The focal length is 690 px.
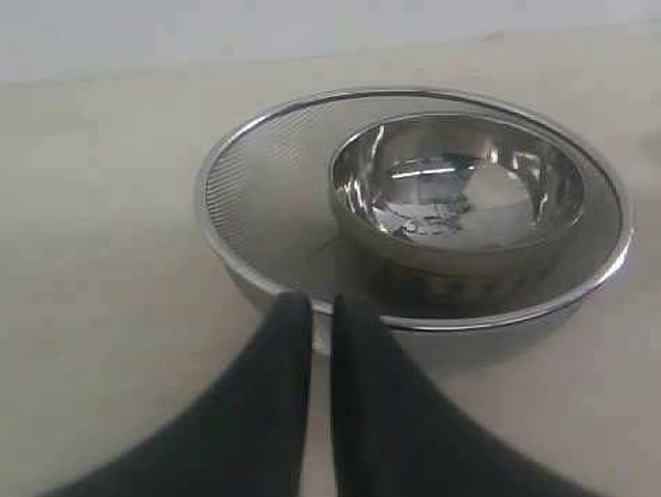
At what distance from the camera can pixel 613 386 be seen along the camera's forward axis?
1.099 feet

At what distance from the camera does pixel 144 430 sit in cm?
31.6

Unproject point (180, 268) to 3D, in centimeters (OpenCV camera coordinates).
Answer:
(-8.7, 1.1, 40.3)

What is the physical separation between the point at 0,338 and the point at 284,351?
0.312 m

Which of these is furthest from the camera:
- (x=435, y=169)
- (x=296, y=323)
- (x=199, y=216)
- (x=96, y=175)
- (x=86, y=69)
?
(x=86, y=69)

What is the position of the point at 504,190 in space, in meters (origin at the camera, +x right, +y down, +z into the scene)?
(0.087, -0.029, 0.344)

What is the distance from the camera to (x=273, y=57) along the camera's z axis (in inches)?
24.95

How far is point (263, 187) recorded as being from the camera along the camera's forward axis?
366 millimetres

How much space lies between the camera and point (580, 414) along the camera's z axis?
0.322 metres

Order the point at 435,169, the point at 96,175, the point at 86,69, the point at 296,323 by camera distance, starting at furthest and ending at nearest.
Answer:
1. the point at 86,69
2. the point at 96,175
3. the point at 435,169
4. the point at 296,323

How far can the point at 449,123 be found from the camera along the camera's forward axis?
377 millimetres

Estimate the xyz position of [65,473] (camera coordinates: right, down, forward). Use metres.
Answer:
(-0.109, 0.092, 0.299)

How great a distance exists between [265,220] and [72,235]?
0.468 feet

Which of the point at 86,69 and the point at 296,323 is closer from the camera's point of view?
the point at 296,323

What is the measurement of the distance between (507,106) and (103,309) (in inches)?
9.71

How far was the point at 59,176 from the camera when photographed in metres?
0.480

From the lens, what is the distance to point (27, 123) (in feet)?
1.776

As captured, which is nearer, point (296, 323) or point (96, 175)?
point (296, 323)

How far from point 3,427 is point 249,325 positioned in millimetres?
119

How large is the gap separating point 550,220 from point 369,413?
0.265 metres

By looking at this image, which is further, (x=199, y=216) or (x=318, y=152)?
(x=318, y=152)

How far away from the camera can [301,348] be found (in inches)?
3.86

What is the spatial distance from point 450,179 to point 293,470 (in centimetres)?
29.2
